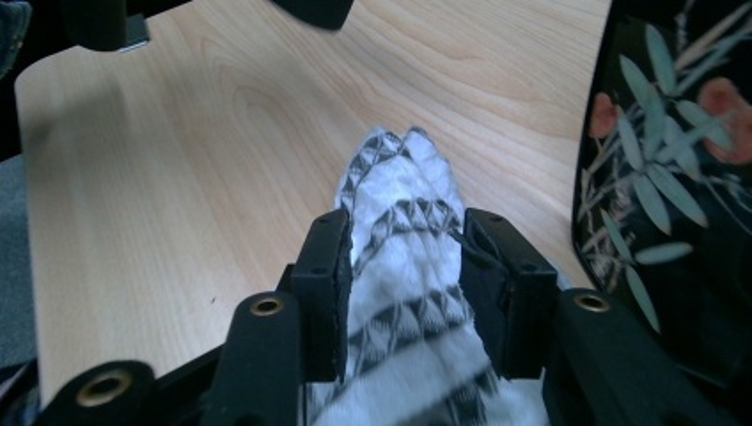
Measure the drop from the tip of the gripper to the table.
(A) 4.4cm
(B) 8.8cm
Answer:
A
